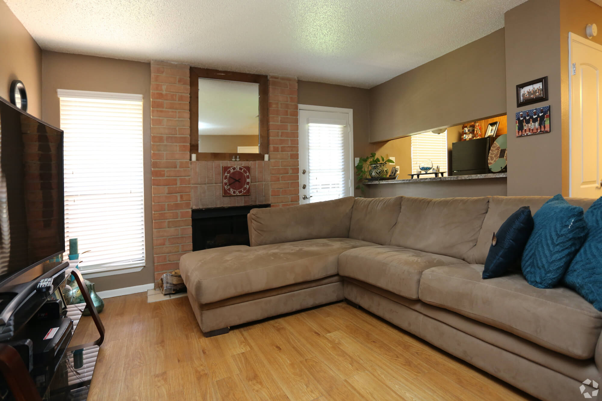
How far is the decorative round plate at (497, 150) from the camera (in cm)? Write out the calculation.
Opposite edges: (499, 136), (499, 171)
Real size ~ 35.6 cm
Apparent size = 171 - 136 = 35 px
Focal length ~ 320 px
Depth = focal length * real size / apparent size = 320 * 35.6 / 35 = 325.5 cm
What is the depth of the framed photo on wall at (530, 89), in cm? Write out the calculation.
Opposite edges: (516, 95), (547, 87)
Real size ~ 26.6 cm
Apparent size = sqrt((547 - 516)**2 + (95 - 87)**2) = 32 px
Depth = focal length * real size / apparent size = 320 * 26.6 / 32 = 266.0 cm
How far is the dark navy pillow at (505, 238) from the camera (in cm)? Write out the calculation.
Opposite edges: (521, 206), (497, 276)
Real size ~ 39.0 cm
Apparent size = sqrt((521 - 497)**2 + (276 - 206)**2) = 74 px
Depth = focal length * real size / apparent size = 320 * 39.0 / 74 = 168.6 cm
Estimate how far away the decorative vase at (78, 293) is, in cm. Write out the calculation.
Opposite edges: (74, 279), (74, 304)
Real size ~ 22.5 cm
Apparent size = 304 - 279 = 25 px
Depth = focal length * real size / apparent size = 320 * 22.5 / 25 = 288.0 cm
